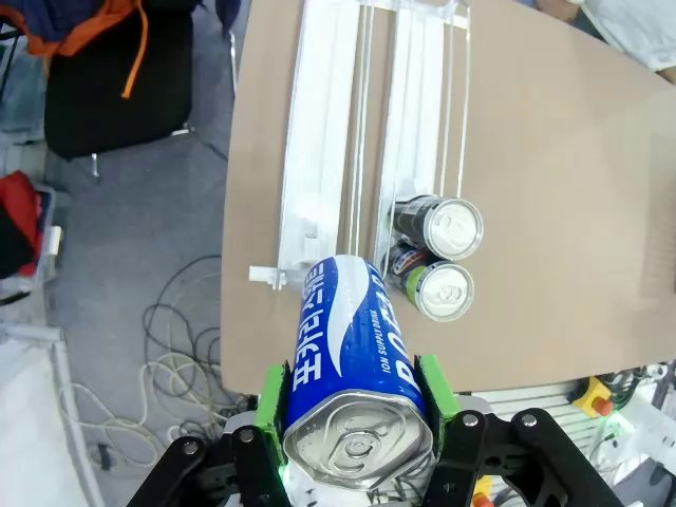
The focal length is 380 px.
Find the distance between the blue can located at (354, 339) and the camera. roughly 13.4 cm
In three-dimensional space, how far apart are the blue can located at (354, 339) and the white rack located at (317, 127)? roughly 35.5 cm
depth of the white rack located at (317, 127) roughly 42.8 cm
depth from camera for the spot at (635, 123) roughly 50.8 cm
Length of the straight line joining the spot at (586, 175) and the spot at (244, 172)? roughly 50.6 cm
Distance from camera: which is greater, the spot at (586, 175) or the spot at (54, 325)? the spot at (54, 325)
